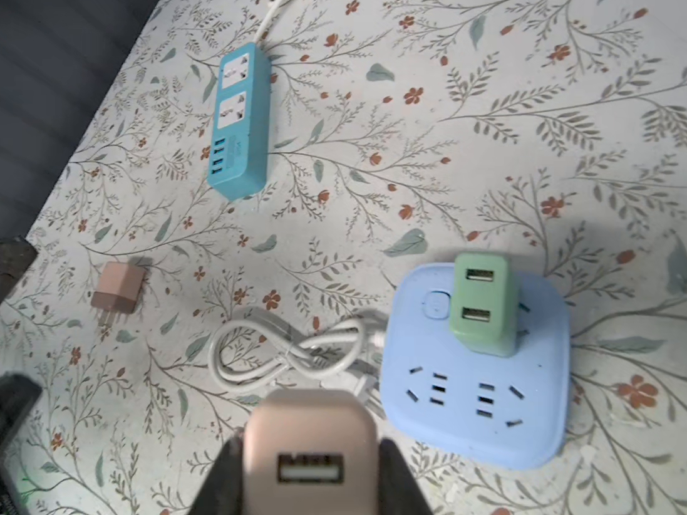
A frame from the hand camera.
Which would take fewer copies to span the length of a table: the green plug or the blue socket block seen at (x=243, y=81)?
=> the blue socket block
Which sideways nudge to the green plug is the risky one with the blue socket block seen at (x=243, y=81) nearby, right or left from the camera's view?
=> left
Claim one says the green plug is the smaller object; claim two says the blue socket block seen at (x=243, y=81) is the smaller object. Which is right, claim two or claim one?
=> claim one
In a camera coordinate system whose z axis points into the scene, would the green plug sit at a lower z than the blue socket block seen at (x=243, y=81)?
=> yes
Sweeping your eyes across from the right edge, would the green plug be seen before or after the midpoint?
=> before
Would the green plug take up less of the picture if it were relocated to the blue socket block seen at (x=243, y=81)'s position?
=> yes
